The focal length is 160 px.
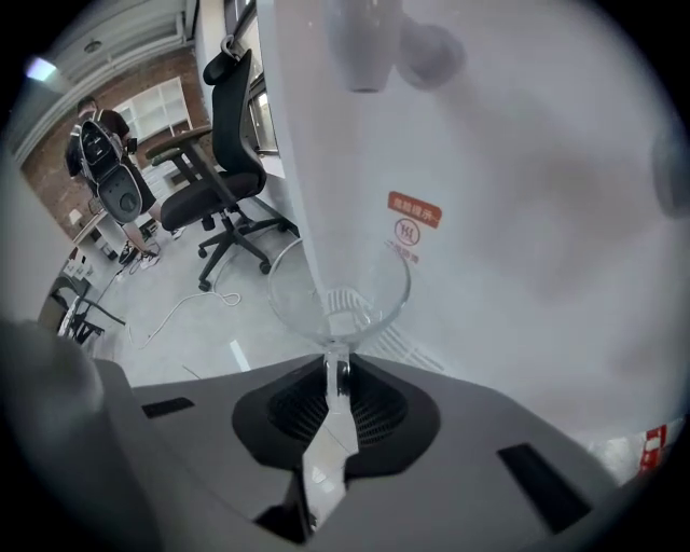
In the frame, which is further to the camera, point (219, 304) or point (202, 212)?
point (219, 304)

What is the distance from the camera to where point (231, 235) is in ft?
2.719

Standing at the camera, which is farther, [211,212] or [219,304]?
[219,304]

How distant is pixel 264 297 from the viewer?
0.748 meters

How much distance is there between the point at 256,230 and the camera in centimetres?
97.4

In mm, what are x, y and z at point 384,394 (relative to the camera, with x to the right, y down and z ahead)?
(19, 60, 68)

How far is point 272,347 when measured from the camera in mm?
593

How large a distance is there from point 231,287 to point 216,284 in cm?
12.4

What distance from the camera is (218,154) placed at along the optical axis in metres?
0.594

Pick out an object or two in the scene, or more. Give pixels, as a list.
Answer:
- white water dispenser [486, 215]
- clear plastic cup [339, 288]
- drip grille [405, 348]

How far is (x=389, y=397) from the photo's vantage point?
2.55 inches

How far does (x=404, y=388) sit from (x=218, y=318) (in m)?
0.899

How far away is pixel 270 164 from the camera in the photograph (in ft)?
3.441

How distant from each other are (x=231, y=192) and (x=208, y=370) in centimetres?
76.4

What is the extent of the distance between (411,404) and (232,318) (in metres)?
0.851

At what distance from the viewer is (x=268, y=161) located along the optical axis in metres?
1.139

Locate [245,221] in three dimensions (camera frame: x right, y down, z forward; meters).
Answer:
(-0.661, -0.329, 0.935)

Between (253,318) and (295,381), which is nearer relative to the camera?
(295,381)
